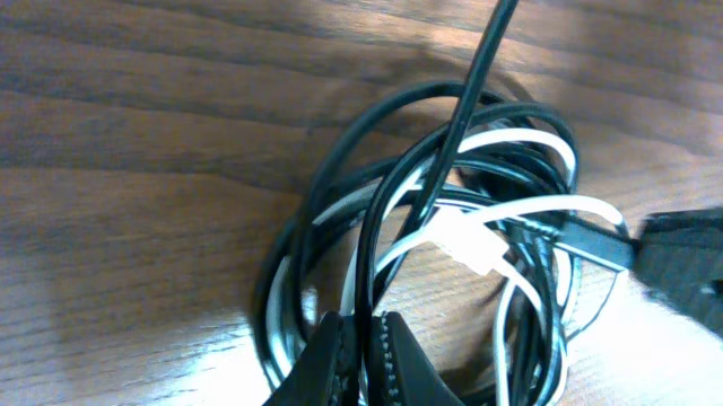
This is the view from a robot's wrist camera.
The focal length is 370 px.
Camera-to-surface at x=40, y=178 range in meters? Digits only.
0.083
closer to camera: the surface at x=398, y=382 or the surface at x=662, y=165?
surface at x=398, y=382
What's the distance to the surface at x=582, y=338 from the camera position in meters? Digits only.
0.160
How far does the surface at x=626, y=179 lie from the point of view of this shot in meters? Digits only.
0.159
Find the depth of the surface at x=655, y=192. I need it in meters. Digits only.
0.167
